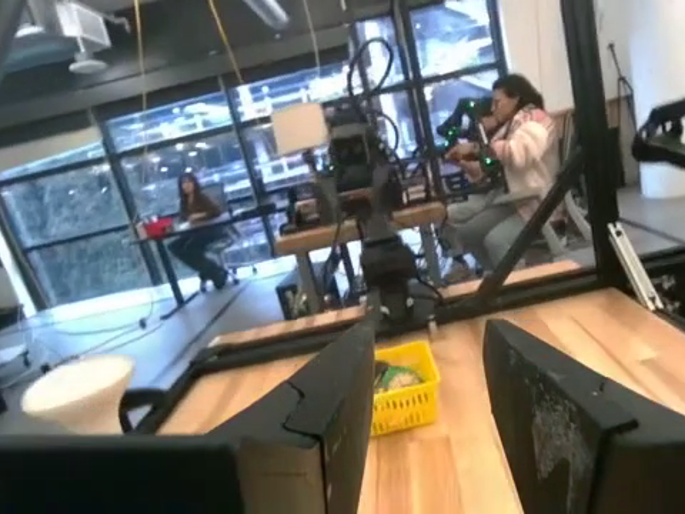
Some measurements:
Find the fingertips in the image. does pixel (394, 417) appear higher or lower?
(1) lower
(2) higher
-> 1
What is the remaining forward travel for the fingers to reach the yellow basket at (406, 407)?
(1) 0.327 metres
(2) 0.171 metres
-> 1
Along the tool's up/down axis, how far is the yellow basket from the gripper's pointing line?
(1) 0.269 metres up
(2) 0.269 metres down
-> 2
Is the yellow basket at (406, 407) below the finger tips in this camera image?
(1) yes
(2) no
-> 1
